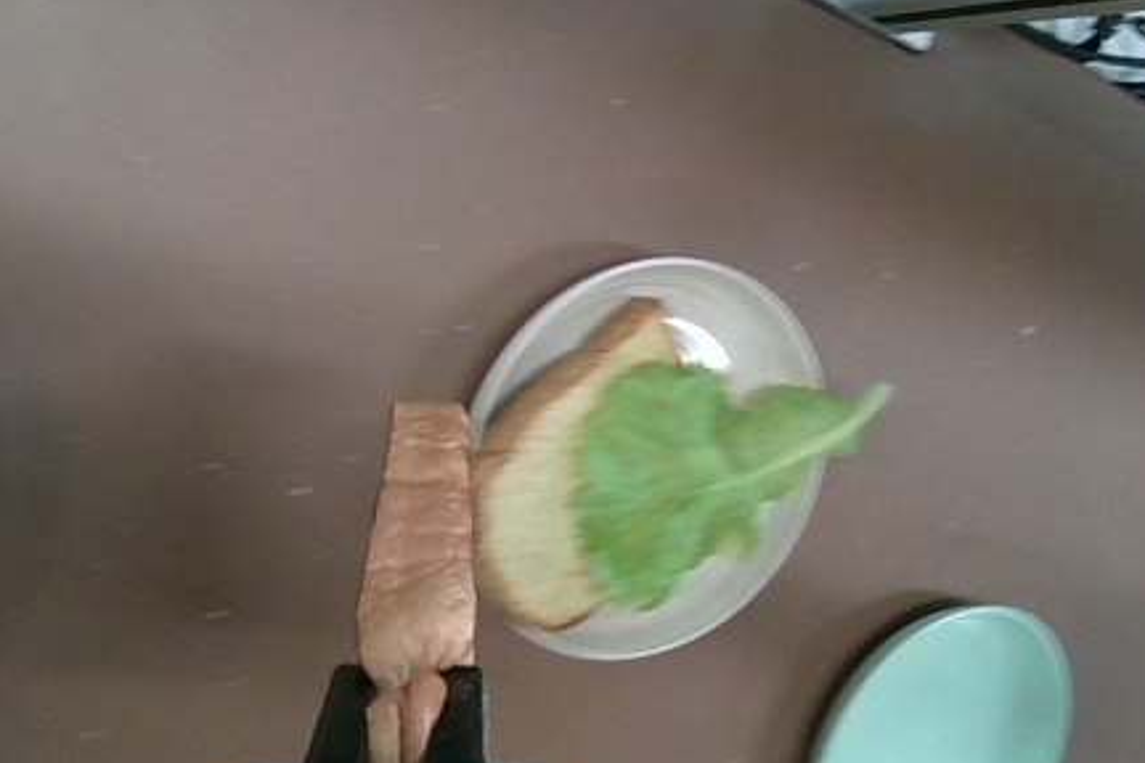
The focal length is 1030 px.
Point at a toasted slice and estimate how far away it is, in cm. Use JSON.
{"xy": [534, 570], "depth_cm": 47.5}
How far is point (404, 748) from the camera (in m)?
0.14
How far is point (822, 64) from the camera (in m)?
0.52
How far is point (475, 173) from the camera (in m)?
0.46
